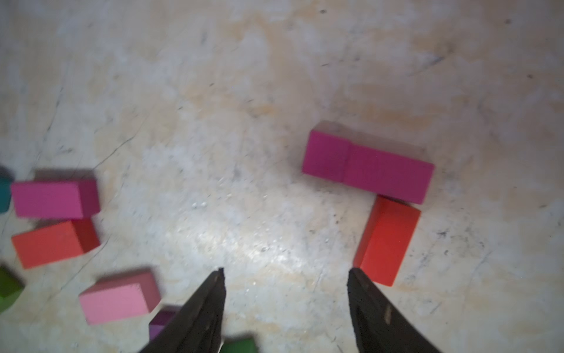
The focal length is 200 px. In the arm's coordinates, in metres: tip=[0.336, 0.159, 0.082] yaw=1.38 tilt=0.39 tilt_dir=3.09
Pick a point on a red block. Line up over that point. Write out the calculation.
Red block: pixel (59, 241)
Going straight down, the gripper lands at: (288, 231)
Offset right in the picture ≈ -0.195 m
Offset up in the picture ≈ -0.009 m
Picture right, in the arm's axes = (cos(yaw), sin(yaw)) = (cos(1.38), sin(1.38)) = (0.190, 0.982)
Picture up, in the arm's axes = (-sin(yaw), cos(yaw)) = (-0.982, 0.190)
Move = offset right * picture right + offset up * picture up = -0.195 * (0.190, 0.982) + (-0.009) * (-0.982, 0.190) = (-0.028, -0.193) m
Goal = tip + move = (0.336, 0.159) + (-0.028, -0.193) = (0.308, -0.034) m
Distance to move = sqrt((-0.028)^2 + (-0.193)^2) = 0.195 m
Already lined up (within 0.02 m)? 0.195 >= 0.02, so no
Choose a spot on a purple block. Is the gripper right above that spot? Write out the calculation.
Purple block: pixel (155, 322)
Going straight down, the gripper lands at: (288, 231)
Offset right in the picture ≈ -0.118 m
Offset up in the picture ≈ -0.079 m
Picture right, in the arm's axes = (cos(yaw), sin(yaw)) = (cos(1.38), sin(1.38)) = (0.190, 0.982)
Picture up, in the arm's axes = (-sin(yaw), cos(yaw)) = (-0.982, 0.190)
Move = offset right * picture right + offset up * picture up = -0.118 * (0.190, 0.982) + (-0.079) * (-0.982, 0.190) = (0.055, -0.131) m
Goal = tip + move = (0.336, 0.159) + (0.055, -0.131) = (0.391, 0.028) m
Distance to move = sqrt(0.055^2 + (-0.131)^2) = 0.142 m
Lined up (within 0.02 m)? 0.142 >= 0.02, so no
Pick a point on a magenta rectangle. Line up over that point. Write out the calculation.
Magenta rectangle: pixel (57, 200)
Going straight down, the gripper lands at: (288, 231)
Offset right in the picture ≈ -0.192 m
Offset up in the picture ≈ 0.025 m
Picture right, in the arm's axes = (cos(yaw), sin(yaw)) = (cos(1.38), sin(1.38)) = (0.190, 0.982)
Picture up, in the arm's axes = (-sin(yaw), cos(yaw)) = (-0.982, 0.190)
Move = offset right * picture right + offset up * picture up = -0.192 * (0.190, 0.982) + 0.025 * (-0.982, 0.190) = (-0.061, -0.184) m
Goal = tip + move = (0.336, 0.159) + (-0.061, -0.184) = (0.275, -0.025) m
Distance to move = sqrt((-0.061)^2 + (-0.184)^2) = 0.194 m
Already lined up (within 0.02 m)? 0.194 >= 0.02, so no
